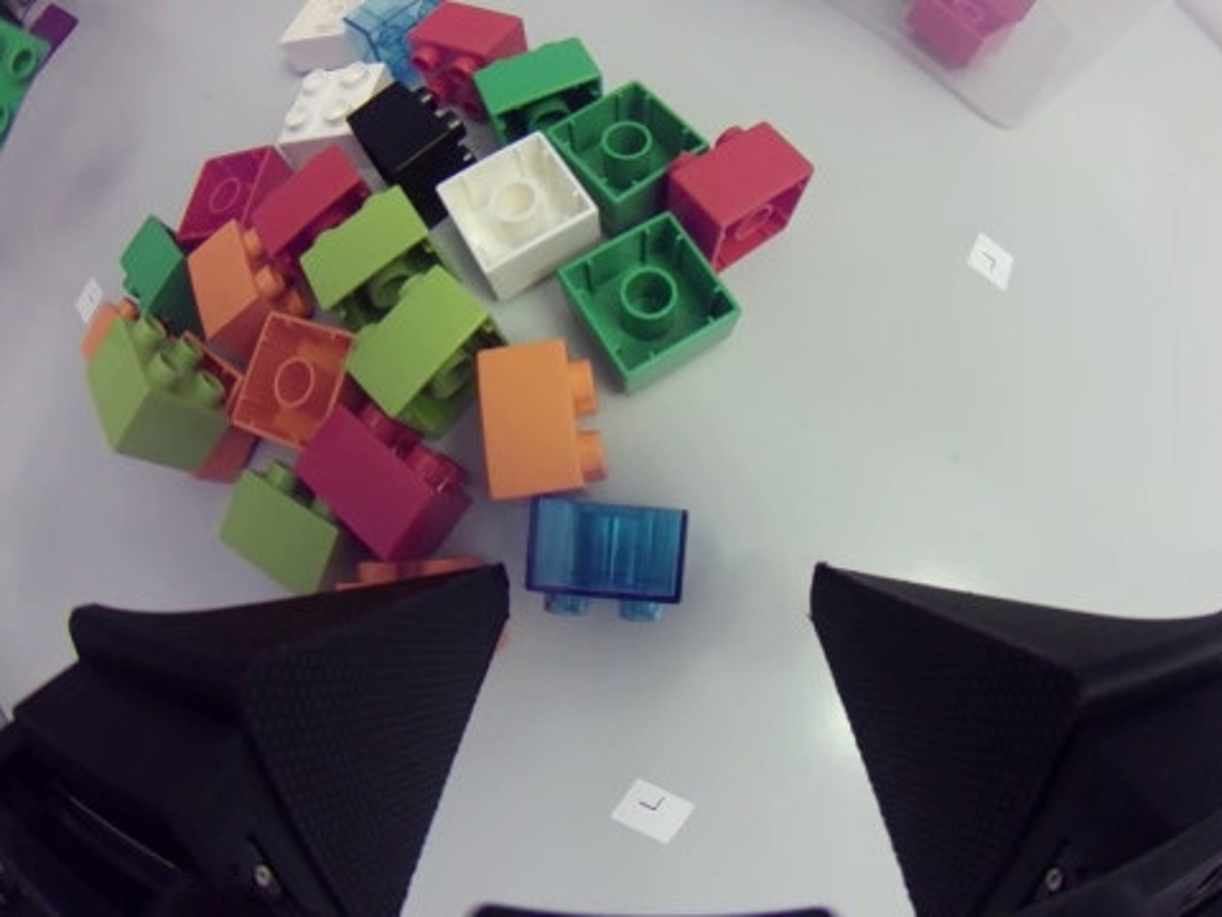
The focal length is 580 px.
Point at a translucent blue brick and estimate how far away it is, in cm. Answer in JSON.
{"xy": [607, 551], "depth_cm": 11.3}
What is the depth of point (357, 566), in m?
0.120
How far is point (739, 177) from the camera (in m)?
0.128
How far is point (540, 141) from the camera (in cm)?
13.5
